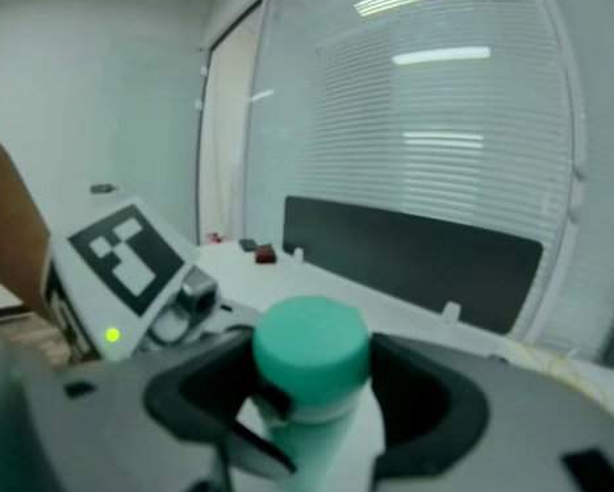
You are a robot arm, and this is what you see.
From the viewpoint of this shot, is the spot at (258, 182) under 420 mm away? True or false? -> false
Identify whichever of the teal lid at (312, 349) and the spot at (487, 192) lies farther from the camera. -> spot at (487, 192)
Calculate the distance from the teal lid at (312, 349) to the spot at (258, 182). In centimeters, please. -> 95.5
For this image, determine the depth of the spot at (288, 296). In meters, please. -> 0.530
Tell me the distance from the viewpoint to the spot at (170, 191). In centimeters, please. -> 149.0
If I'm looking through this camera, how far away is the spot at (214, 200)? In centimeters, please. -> 206.2
